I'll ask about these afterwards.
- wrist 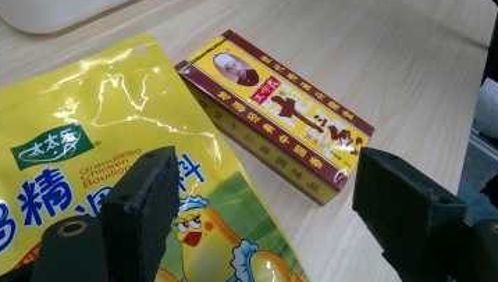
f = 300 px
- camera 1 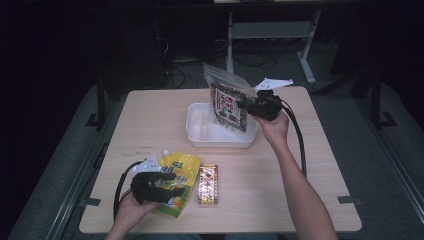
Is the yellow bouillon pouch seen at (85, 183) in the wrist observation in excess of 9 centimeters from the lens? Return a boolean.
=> true
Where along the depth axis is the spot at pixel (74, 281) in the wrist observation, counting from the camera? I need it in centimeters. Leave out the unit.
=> 5
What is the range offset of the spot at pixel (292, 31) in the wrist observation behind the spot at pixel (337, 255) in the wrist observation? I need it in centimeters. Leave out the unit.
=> 11
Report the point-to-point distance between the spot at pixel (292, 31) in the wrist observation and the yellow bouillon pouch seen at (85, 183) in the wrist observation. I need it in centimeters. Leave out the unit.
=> 22
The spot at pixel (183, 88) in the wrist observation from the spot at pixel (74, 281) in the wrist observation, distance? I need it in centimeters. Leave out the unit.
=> 14
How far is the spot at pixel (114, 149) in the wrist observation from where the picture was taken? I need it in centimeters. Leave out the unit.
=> 15
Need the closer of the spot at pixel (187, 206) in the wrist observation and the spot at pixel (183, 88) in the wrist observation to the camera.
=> spot at pixel (187, 206) in the wrist observation
